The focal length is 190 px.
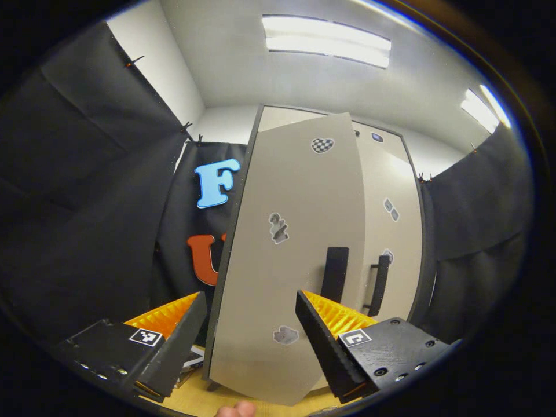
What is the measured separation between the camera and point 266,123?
280 millimetres

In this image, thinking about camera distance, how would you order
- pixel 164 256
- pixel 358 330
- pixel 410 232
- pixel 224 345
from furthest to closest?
pixel 164 256 > pixel 410 232 > pixel 224 345 > pixel 358 330

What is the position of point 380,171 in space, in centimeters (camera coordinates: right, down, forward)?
(16.5, -6.5, 25.7)

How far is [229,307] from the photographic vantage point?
0.546ft

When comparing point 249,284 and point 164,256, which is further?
point 164,256

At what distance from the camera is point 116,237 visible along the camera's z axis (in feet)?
1.230

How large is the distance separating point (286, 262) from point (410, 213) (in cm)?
21.6

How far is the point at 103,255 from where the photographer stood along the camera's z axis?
329 millimetres

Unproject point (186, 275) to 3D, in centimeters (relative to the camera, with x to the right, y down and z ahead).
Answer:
(-27.3, 23.4, 48.2)

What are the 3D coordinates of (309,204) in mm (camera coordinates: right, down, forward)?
(35, -5, 203)

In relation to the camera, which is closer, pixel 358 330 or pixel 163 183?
pixel 358 330

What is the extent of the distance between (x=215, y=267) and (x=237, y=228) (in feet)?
1.154

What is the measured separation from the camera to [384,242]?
217mm

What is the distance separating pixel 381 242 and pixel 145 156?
677mm

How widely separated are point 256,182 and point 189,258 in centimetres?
41.9

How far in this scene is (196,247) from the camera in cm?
49.9

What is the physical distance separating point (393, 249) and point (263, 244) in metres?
0.179

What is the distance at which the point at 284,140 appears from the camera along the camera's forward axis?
0.812 feet

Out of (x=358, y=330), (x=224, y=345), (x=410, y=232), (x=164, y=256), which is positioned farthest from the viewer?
(x=164, y=256)

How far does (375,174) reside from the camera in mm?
254

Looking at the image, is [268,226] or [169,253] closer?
[268,226]

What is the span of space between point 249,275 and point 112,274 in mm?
492

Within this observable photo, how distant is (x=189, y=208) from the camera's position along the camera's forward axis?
545 millimetres
